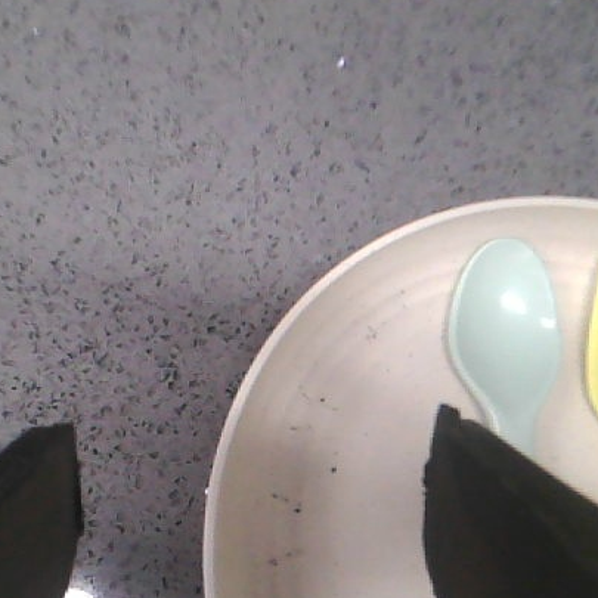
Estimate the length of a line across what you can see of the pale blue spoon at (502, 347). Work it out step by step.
True size ≈ 3.4 cm
Edges: (448, 347), (560, 347)
Size in the image = 560 - 448 = 112 px
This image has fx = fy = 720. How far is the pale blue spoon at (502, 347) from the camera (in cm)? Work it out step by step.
Depth = focal length * true size / size in the image = 720 * 3.4 / 112 = 21.9 cm
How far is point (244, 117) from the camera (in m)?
0.256
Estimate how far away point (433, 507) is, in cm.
11.2
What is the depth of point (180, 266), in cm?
24.0
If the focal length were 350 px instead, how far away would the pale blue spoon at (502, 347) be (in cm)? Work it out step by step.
Depth = focal length * true size / size in the image = 350 * 3.4 / 112 = 10.6 cm
